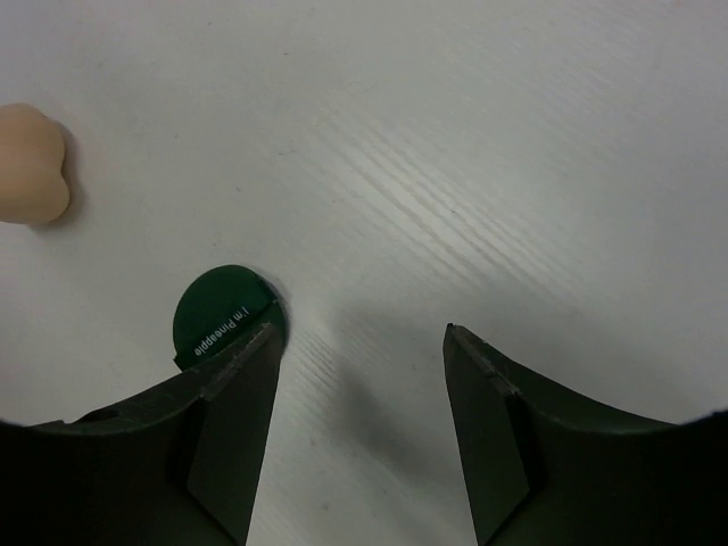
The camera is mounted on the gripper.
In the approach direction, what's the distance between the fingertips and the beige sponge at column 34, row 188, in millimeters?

71 mm.

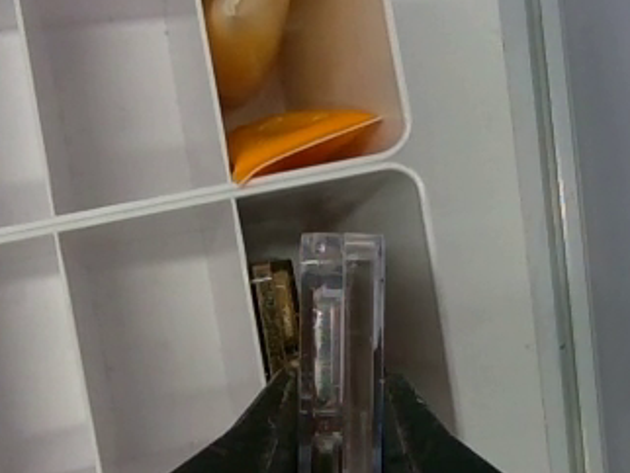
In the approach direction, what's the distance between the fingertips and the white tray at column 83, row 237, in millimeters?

79 mm.

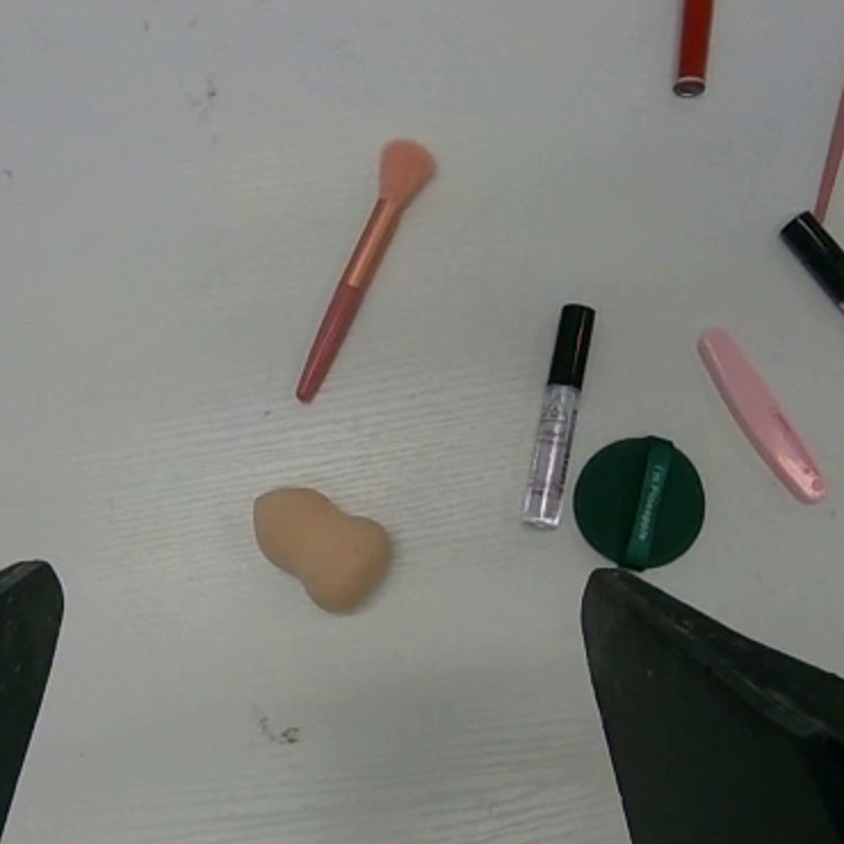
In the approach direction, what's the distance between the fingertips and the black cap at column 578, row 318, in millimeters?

192 mm.

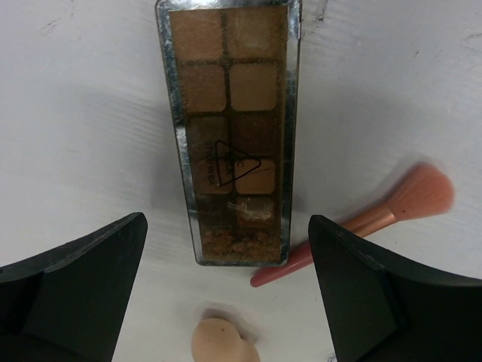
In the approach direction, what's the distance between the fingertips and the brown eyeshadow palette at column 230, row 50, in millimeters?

28 mm.

